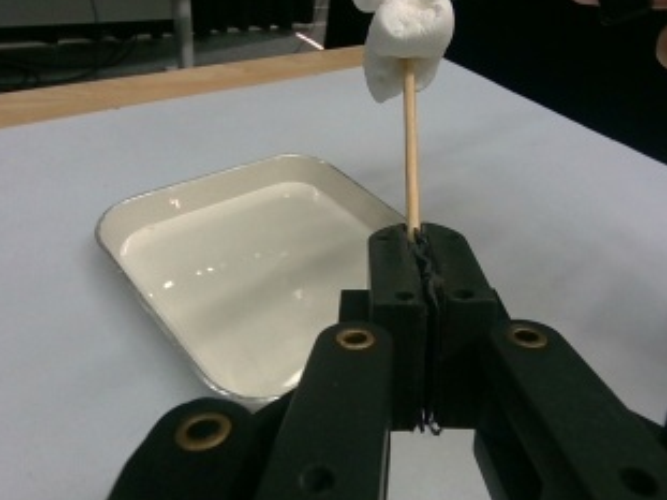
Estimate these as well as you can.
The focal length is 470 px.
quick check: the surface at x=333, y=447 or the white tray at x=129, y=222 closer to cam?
surface at x=333, y=447
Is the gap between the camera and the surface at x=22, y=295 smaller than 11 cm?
no
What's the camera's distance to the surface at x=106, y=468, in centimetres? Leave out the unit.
17.4
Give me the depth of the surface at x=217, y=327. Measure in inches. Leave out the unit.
8.9
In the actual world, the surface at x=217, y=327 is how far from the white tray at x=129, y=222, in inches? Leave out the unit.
3.3
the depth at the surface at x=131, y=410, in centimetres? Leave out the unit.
19.1
